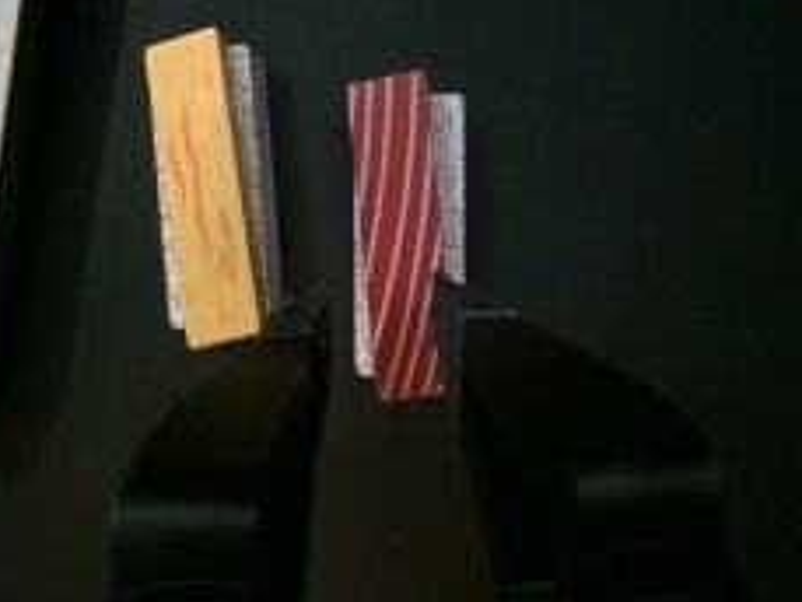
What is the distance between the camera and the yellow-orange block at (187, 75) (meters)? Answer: Around 0.176 meters.
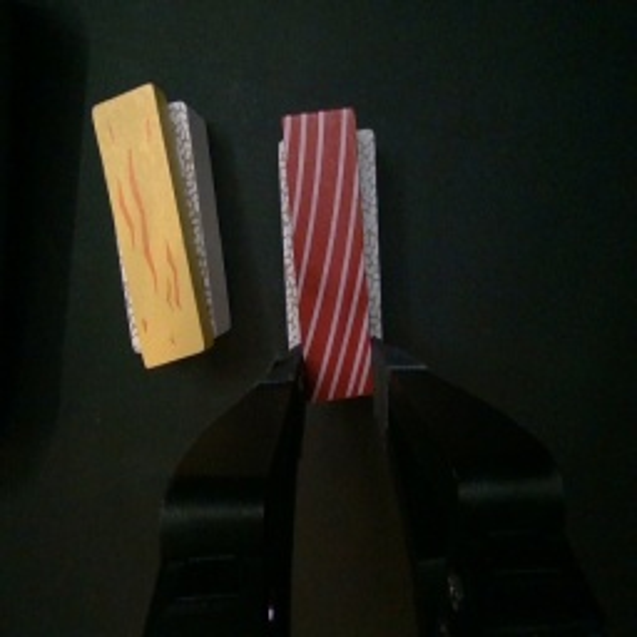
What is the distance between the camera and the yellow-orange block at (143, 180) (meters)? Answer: Around 0.141 meters.
